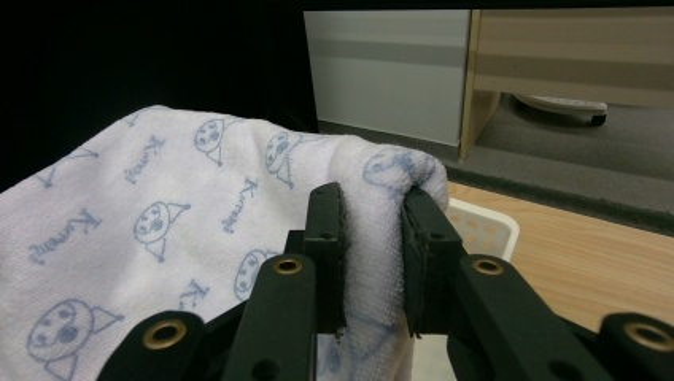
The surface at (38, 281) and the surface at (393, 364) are 0.13 m apart.
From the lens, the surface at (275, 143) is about 0.14 m away.
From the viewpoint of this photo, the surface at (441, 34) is 1.21 m away.
